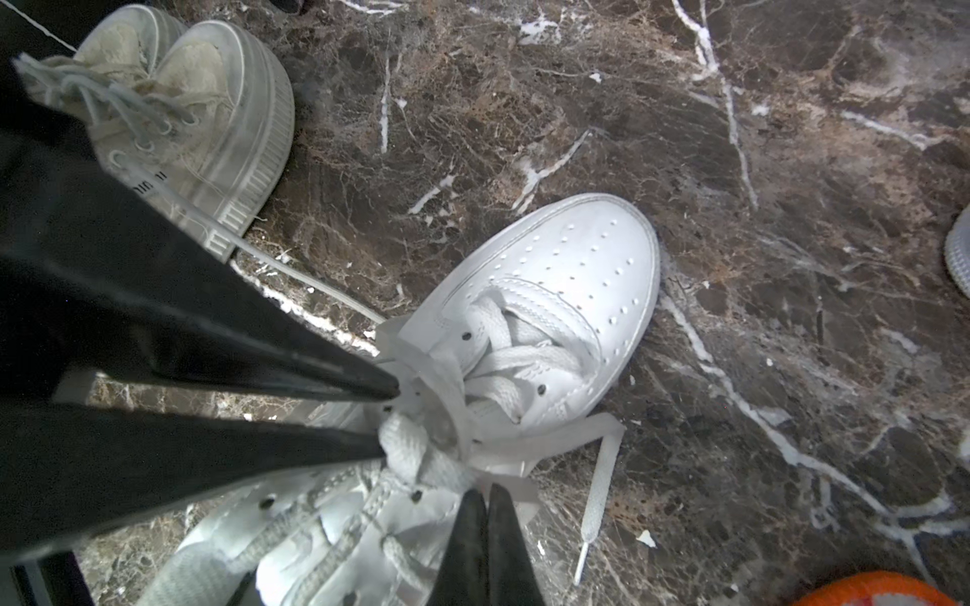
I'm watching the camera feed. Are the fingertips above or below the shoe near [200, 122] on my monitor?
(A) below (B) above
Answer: (A)
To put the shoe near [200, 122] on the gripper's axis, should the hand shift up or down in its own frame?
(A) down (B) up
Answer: (B)
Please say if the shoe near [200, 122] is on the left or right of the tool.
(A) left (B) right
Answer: (A)
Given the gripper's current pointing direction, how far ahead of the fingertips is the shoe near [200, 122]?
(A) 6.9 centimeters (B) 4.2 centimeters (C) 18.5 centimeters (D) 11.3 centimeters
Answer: (C)
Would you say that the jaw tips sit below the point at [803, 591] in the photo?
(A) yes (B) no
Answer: (B)
